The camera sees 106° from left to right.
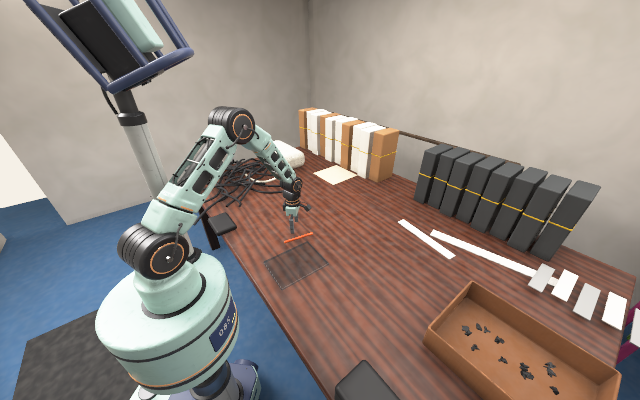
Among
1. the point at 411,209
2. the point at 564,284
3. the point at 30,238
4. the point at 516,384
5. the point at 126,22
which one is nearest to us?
the point at 126,22

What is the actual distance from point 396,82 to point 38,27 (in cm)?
327.2

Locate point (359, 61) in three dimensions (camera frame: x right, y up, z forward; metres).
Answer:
(0.481, 1.686, 2.932)

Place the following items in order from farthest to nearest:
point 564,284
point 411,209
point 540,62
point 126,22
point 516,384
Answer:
point 540,62 → point 411,209 → point 564,284 → point 516,384 → point 126,22

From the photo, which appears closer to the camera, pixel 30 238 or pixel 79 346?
pixel 79 346

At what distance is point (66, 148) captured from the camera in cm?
243.9

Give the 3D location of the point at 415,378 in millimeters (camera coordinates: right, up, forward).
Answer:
(306, -571, 771)

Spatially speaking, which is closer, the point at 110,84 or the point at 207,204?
the point at 110,84

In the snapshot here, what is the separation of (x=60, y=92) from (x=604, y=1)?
4195 millimetres

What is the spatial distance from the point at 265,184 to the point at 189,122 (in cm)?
186.9

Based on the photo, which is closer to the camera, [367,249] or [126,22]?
[126,22]

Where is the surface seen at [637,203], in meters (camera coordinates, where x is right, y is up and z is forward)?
(2.079, -0.023, 1.578)

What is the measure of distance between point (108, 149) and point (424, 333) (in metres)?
3.390

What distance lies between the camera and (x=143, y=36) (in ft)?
1.609

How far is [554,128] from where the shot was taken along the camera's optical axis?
177.0cm

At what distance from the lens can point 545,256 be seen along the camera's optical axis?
1172 millimetres

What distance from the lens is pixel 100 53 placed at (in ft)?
1.609

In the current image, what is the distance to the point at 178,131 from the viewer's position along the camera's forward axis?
117.29 inches

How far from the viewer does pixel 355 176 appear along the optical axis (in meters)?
1.966

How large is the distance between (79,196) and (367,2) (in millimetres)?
3795

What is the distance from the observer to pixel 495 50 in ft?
6.191

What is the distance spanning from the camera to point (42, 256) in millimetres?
2300

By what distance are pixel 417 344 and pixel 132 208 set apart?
11.239ft
